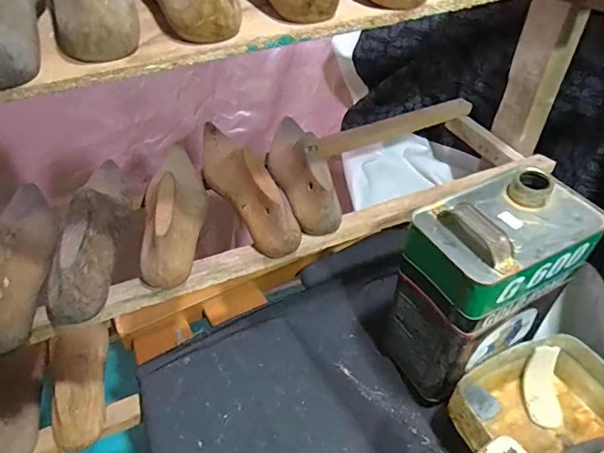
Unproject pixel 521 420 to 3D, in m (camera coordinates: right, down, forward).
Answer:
(0.253, 0.225, 0.537)

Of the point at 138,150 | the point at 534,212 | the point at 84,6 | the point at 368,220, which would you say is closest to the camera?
the point at 84,6

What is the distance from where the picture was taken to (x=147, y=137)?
0.869 meters

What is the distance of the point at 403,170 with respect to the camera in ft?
2.922

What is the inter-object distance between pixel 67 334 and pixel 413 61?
0.682 meters

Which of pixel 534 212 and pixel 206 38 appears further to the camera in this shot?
pixel 534 212

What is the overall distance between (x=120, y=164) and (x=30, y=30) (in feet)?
1.877

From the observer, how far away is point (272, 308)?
649mm

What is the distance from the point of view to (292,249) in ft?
1.618

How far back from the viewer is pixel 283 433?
52.5 centimetres

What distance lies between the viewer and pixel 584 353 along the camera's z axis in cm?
54.4

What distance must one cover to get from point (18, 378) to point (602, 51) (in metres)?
0.835

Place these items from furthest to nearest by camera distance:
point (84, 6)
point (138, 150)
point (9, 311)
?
point (138, 150) > point (9, 311) > point (84, 6)

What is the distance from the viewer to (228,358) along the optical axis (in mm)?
593

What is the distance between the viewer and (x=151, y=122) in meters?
0.856

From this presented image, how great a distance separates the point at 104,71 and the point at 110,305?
0.236 m

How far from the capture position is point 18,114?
668 mm

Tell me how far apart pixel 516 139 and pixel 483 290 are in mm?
360

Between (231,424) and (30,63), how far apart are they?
431 millimetres

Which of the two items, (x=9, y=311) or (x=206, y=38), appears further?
(x=9, y=311)

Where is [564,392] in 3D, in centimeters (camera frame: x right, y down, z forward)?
(31.6, 20.0, 56.2)

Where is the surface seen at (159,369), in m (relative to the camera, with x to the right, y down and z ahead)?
(-0.186, 0.186, 0.578)

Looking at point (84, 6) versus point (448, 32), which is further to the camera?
point (448, 32)
